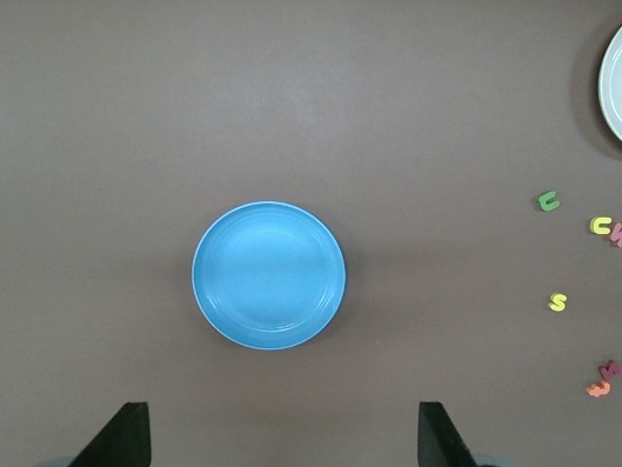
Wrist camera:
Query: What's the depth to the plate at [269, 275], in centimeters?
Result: ~60.9cm
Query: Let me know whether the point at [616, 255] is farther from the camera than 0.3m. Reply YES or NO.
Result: YES
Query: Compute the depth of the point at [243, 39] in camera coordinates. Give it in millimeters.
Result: ~565mm
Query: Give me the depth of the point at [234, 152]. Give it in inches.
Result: ~23.1in
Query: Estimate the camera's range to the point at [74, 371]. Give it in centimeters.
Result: ~63.0cm
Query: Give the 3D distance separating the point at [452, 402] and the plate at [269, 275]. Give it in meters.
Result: ~0.323m
